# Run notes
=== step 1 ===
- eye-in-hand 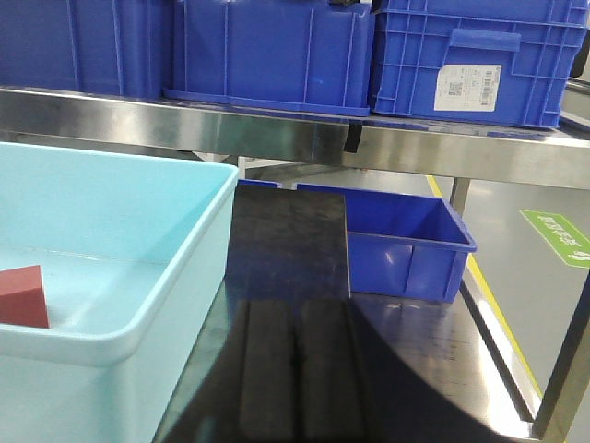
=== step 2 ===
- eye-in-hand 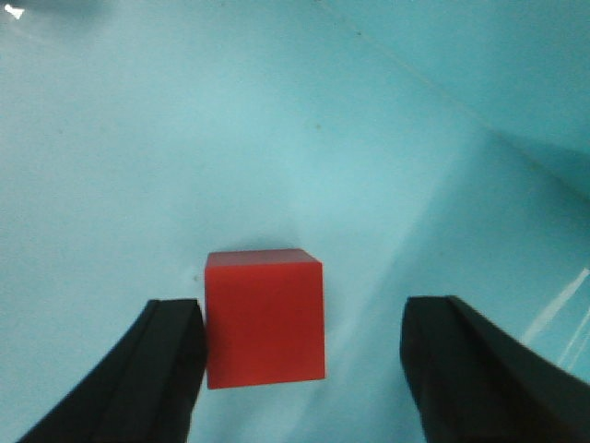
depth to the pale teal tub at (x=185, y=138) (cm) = 17.6
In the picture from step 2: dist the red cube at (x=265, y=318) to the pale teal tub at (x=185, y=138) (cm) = 7.7
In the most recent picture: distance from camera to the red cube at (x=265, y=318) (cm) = 14.1
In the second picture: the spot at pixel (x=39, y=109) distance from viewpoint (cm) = 16.7
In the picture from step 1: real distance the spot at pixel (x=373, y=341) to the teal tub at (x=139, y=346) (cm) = 14.1
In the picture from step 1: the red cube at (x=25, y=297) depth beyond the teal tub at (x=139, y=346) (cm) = 10.8
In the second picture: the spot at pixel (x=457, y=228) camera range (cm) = 19.5
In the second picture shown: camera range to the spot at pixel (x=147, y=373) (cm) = 8.3
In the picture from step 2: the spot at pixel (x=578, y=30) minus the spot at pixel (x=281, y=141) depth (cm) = -5.6
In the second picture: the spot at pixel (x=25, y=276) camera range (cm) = 16.8
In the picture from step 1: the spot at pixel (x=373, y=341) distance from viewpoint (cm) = 9.3
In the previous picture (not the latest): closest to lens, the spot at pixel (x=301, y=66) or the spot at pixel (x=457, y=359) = spot at pixel (x=301, y=66)
